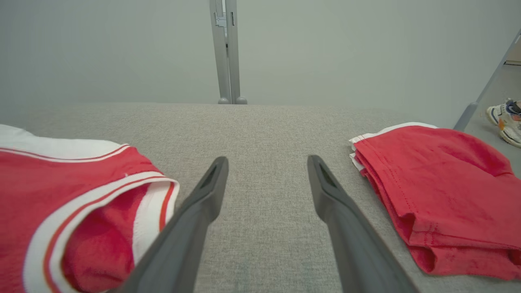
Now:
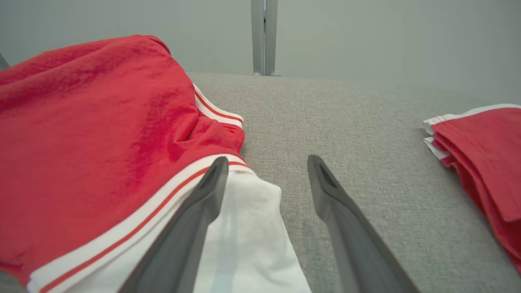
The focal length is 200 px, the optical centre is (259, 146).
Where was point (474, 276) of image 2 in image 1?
hidden
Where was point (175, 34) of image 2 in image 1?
[143, 65]
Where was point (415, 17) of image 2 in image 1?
[356, 46]
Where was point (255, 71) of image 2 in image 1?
[221, 96]
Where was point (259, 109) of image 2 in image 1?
[215, 137]
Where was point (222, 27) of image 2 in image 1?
[188, 58]
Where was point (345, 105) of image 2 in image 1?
[290, 129]
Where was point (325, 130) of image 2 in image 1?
[270, 153]
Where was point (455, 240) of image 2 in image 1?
hidden
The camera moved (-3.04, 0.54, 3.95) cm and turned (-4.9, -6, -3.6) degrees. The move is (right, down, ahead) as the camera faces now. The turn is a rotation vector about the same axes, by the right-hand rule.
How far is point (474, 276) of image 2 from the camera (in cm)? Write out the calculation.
In image 1: hidden, so can't triangulate
Depth ≈ 11.5 cm
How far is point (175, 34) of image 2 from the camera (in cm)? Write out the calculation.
In image 1: (143, 65)
Lens distortion: small
Without the rotation = (143, 65) rotated by (4.9, 6, 3.6) degrees = (171, 43)
Shift in y = 43 - 34 = 9 px, too small to triangulate
Depth ≈ 57.1 cm
